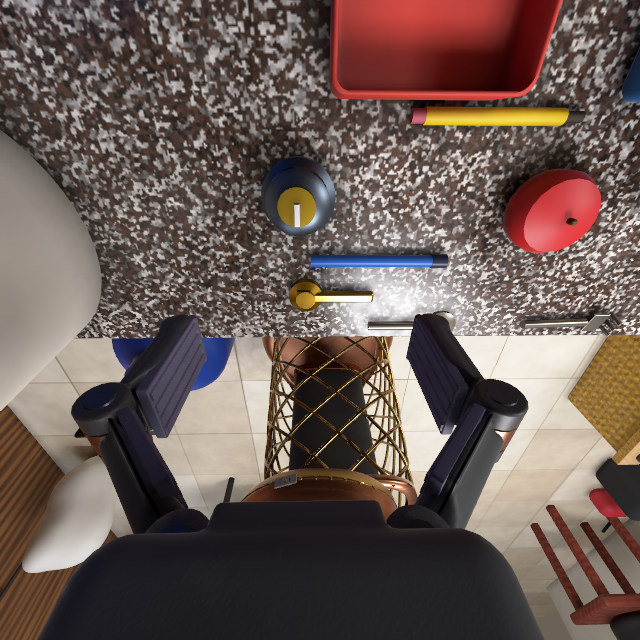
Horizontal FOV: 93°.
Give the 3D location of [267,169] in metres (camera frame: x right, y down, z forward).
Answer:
(-0.045, -0.130, 0.260)

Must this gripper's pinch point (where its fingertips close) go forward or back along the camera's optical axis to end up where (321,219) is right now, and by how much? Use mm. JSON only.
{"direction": "forward", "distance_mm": 111}

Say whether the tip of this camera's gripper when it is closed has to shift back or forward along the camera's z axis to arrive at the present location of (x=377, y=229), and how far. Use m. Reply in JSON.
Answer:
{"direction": "forward", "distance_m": 0.154}

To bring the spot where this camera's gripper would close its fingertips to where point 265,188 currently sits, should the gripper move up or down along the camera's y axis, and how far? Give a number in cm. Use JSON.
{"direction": "up", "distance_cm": 11.8}

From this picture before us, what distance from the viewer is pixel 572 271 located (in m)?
0.32

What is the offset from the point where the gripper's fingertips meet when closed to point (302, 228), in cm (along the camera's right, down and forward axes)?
(-0.8, -8.3, 11.2)

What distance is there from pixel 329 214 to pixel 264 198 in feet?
0.19

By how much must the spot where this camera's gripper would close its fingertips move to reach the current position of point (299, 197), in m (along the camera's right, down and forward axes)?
(-0.010, -0.101, 0.093)

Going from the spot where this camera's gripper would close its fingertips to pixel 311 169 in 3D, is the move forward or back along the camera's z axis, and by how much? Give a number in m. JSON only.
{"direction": "forward", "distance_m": 0.108}

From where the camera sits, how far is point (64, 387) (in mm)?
1622

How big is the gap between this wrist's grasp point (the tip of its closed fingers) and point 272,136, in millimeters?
196

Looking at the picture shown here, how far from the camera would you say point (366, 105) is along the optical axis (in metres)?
0.24

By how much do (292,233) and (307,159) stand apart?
59mm

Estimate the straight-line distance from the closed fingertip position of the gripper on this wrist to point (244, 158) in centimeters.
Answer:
19.6

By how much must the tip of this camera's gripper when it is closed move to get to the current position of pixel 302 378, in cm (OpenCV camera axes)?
(-6.6, 23.2, 110.0)

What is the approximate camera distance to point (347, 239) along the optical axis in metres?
0.29

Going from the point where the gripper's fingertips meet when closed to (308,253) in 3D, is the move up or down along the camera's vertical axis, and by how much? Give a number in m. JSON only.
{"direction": "up", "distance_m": 0.075}

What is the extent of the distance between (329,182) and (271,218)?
57 millimetres

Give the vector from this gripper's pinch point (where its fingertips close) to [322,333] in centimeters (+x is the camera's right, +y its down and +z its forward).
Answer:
(0.9, 0.8, 22.1)

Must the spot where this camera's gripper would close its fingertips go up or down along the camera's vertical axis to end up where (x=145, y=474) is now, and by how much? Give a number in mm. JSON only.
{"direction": "down", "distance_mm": 28}
